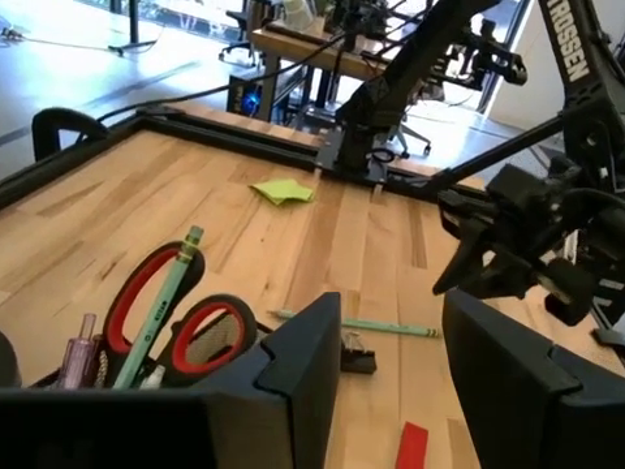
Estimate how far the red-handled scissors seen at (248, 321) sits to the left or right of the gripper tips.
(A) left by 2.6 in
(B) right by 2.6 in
(A) left by 2.6 in
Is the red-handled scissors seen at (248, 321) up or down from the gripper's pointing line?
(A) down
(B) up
(A) down
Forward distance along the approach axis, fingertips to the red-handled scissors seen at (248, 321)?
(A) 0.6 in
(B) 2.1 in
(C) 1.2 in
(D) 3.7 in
(D) 3.7 in
